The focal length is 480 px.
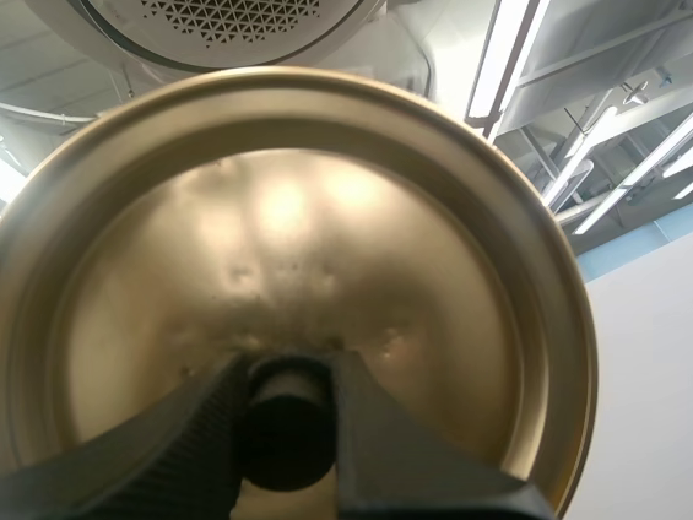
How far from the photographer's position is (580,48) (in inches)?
86.95

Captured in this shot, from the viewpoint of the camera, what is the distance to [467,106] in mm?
2109

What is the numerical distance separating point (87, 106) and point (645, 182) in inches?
181.54

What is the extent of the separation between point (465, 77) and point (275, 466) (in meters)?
2.217

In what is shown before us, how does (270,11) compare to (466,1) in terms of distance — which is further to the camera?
(466,1)

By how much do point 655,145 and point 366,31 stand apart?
311.1cm

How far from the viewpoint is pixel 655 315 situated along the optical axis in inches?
21.61

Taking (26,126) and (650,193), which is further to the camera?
(650,193)

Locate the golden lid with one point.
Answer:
(290, 265)

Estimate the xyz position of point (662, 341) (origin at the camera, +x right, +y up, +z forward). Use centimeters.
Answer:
(36.3, -9.4, 54.1)

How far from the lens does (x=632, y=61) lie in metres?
2.461

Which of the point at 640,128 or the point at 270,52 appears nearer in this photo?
the point at 270,52

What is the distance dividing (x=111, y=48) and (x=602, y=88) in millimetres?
2548

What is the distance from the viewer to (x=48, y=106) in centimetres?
210.4

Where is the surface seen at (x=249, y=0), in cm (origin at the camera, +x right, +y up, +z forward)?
(-20.3, 54.3, 99.4)

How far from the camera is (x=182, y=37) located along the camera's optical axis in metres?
0.987

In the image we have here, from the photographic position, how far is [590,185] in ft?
14.129

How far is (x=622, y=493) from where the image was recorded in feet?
1.647
